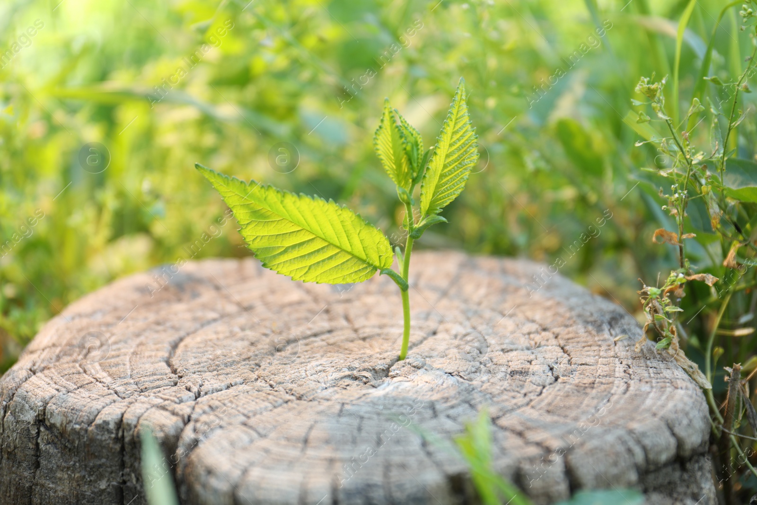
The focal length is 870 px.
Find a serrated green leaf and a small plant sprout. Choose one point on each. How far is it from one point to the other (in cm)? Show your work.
Serrated green leaf: pixel (303, 233), depth ~ 28.0 cm
Small plant sprout: pixel (340, 228), depth ~ 28.0 cm
Difference in the image plane ~ 1.2 cm
Depth difference = 28.0 - 28.0 = 0.0 cm
Straight-line distance = sqrt(difference in the image plane**2 + depth difference**2) = sqrt(1.2**2 + 0.0**2) = 1.2 cm
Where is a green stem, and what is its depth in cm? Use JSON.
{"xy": [406, 276], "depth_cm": 28.6}
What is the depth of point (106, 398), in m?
0.279
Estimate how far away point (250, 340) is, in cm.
31.9
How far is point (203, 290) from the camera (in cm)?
36.7
